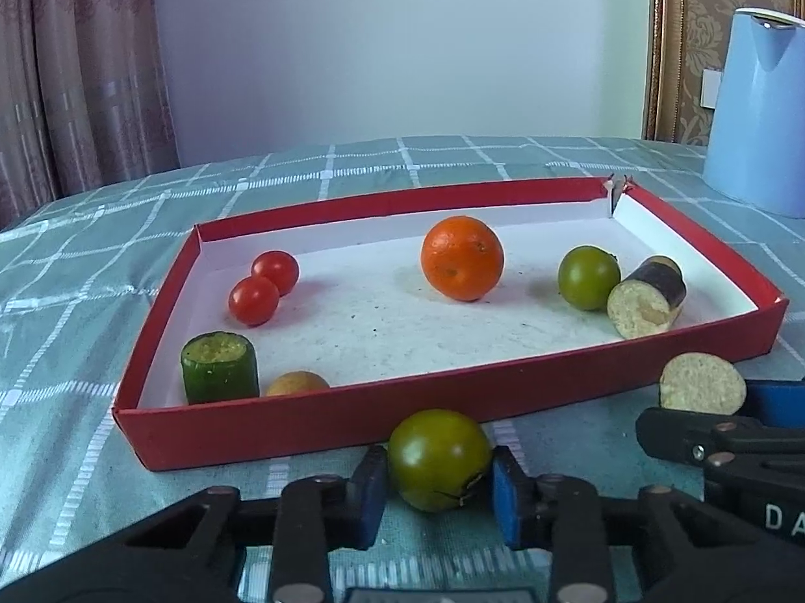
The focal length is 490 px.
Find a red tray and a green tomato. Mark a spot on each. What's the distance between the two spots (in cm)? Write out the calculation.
Red tray: at (336, 421), depth ≈ 16.6 cm
Green tomato: at (438, 468), depth ≈ 14.0 cm
Difference in the image plane ≈ 3.7 cm
Depth difference = 16.6 - 14.0 = 2.6 cm
Distance = √(difference in the image plane² + depth difference²) = √(3.7² + 2.6²) = 4.5 cm
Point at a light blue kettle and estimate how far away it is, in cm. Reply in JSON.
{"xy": [768, 110], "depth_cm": 38.7}
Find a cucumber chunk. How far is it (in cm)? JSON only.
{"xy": [219, 366], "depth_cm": 17.5}
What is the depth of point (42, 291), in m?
0.294
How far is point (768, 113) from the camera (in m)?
0.388
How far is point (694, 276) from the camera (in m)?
0.280
